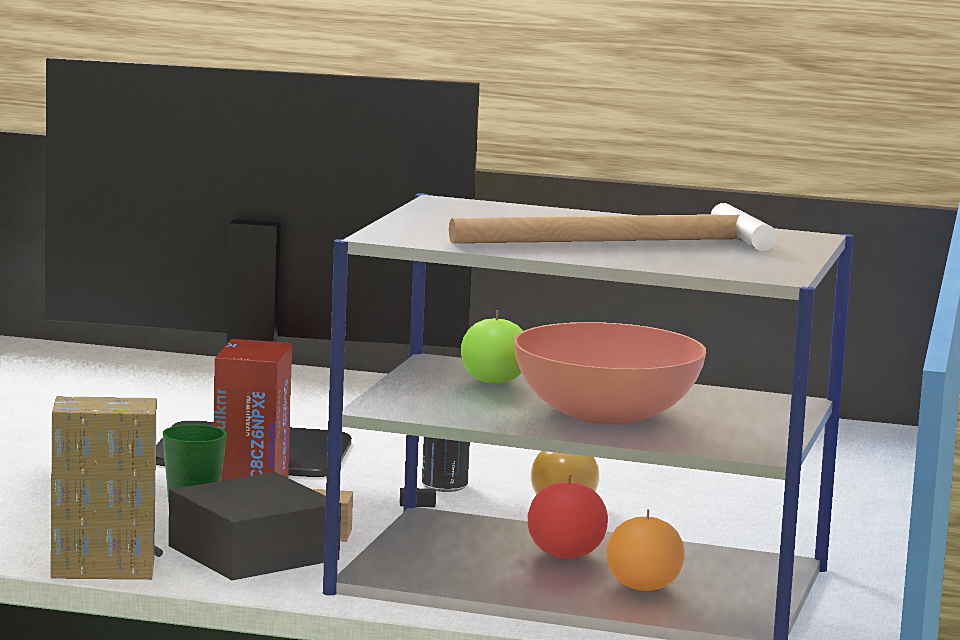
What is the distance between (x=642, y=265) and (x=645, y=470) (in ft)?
2.119

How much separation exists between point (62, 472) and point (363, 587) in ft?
1.050

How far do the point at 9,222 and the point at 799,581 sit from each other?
4.455 ft

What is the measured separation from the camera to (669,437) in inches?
98.68

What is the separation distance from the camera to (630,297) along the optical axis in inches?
131.52

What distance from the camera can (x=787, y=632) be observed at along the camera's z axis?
2.454 m

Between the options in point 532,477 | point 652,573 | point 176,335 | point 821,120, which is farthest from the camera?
point 821,120

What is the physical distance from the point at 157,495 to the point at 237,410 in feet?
0.449

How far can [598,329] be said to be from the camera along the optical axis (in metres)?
2.660

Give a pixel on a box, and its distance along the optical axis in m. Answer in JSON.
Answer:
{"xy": [249, 525], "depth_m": 2.600}

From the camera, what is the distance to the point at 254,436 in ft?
9.316

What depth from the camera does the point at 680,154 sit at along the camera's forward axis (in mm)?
4925

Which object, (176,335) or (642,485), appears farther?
(176,335)

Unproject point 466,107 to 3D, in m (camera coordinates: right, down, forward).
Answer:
(-0.015, -0.241, 2.927)

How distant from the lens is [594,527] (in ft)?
8.690

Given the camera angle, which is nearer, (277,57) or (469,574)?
(469,574)

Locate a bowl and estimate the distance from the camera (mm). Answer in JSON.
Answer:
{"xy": [608, 385], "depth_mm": 2483}

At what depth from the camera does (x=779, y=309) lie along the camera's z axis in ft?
10.833

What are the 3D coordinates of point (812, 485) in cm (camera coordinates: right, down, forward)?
(38.9, 19.4, 301.9)
